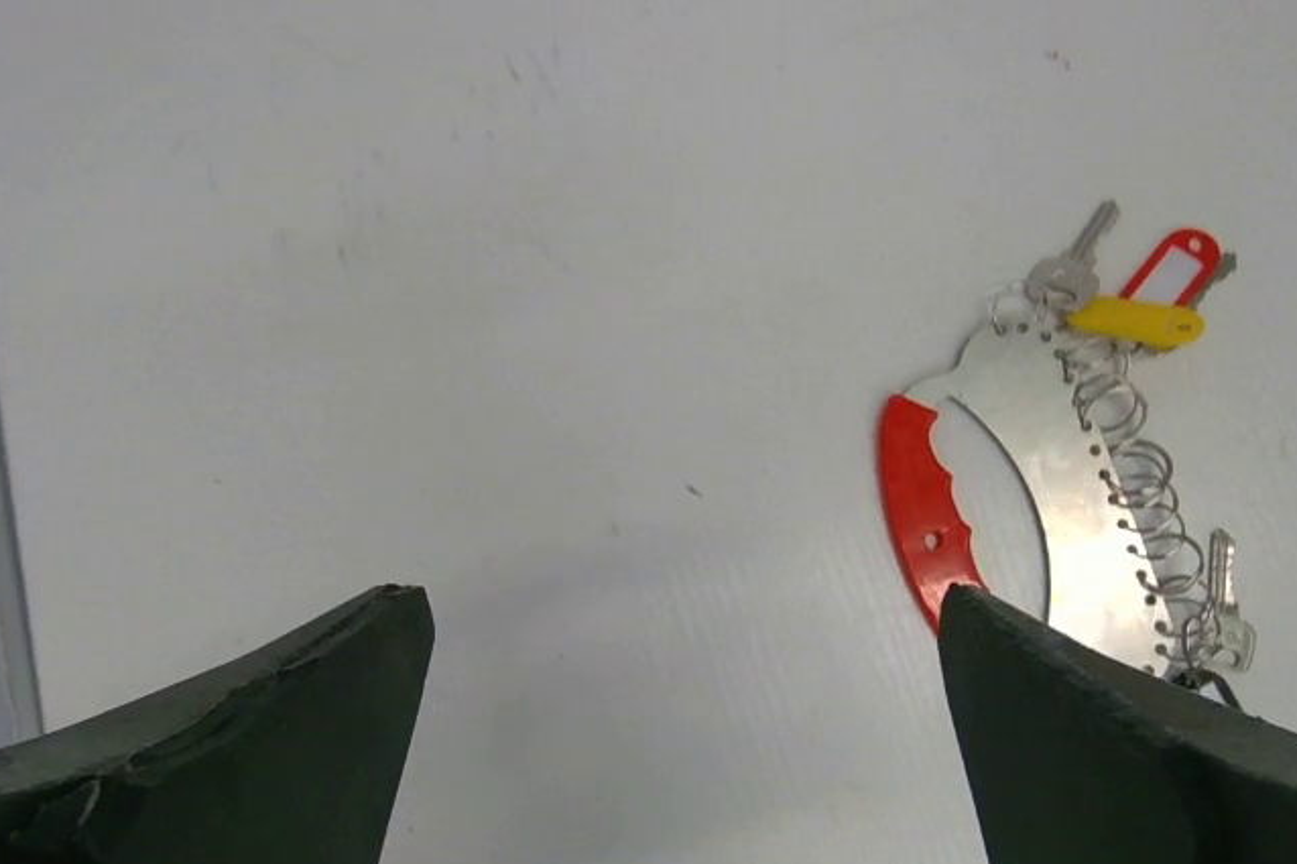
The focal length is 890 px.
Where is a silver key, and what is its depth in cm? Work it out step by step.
Location: (1237, 639)
Endpoints: (1230, 535), (1233, 669)
Size in the image = √((1233 − 1230)² + (669 − 535)²) = 134 px
Real size ≈ 5.0 cm
Distance = focal length × real size / size in the image = 890 × 5.0 / 134 = 33.2 cm
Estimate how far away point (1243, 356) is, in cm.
33.8
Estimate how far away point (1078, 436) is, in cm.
34.4
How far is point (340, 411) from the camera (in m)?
0.392
